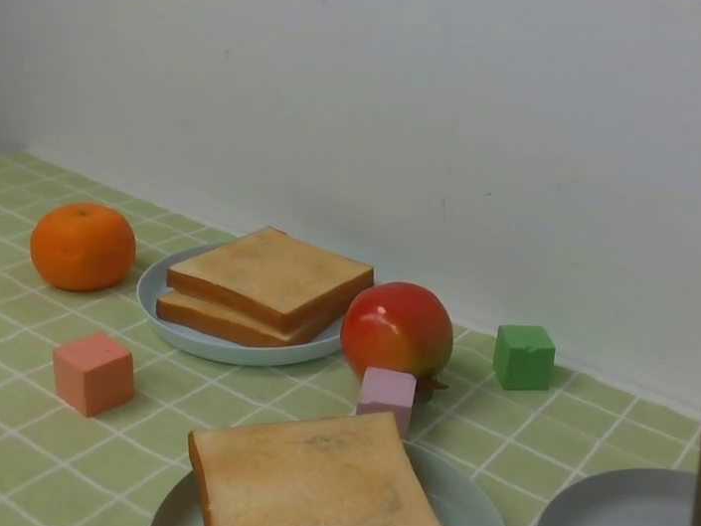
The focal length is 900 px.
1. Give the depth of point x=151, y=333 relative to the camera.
roughly 0.686 m
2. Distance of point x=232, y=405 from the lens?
roughly 0.606 m
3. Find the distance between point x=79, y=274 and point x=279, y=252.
roughly 0.155 m
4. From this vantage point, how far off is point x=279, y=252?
roughly 0.746 m
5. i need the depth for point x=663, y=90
roughly 0.585 m
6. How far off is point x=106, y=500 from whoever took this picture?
roughly 0.517 m
